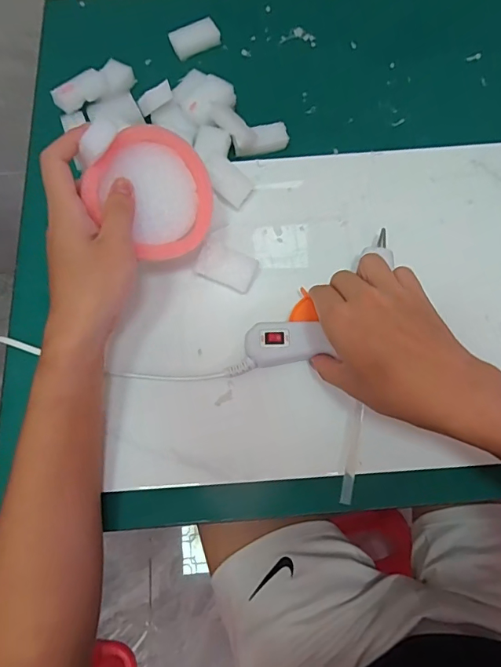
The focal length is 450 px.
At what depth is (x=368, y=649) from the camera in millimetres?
444

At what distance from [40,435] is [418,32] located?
0.572m

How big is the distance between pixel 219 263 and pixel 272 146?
0.504 feet

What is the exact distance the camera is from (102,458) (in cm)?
34.5

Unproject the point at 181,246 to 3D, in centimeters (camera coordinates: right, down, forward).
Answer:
(-5.5, -7.1, 36.0)

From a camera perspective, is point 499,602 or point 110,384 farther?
point 499,602

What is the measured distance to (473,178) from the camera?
43.0cm

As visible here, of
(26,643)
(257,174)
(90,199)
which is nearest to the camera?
(26,643)

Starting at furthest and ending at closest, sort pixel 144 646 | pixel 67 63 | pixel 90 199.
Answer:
1. pixel 144 646
2. pixel 67 63
3. pixel 90 199

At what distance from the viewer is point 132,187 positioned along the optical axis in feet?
1.097

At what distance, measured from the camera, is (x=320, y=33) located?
513 millimetres

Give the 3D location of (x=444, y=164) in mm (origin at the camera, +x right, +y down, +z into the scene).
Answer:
(189, -165, 435)

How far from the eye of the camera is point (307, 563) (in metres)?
0.491

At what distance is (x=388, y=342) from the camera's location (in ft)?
0.881

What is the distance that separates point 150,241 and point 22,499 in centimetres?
19.9

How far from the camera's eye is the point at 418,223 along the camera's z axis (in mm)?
416

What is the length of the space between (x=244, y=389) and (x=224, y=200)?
177 mm

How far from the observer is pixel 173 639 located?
3.243 ft

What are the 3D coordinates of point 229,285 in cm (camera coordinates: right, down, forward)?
(-1.8, -4.1, 37.9)

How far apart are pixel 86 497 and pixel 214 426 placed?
0.104 metres

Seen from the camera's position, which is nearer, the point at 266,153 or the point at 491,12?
the point at 266,153

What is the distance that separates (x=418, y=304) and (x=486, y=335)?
0.400 ft

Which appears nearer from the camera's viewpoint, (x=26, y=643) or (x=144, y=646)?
(x=26, y=643)
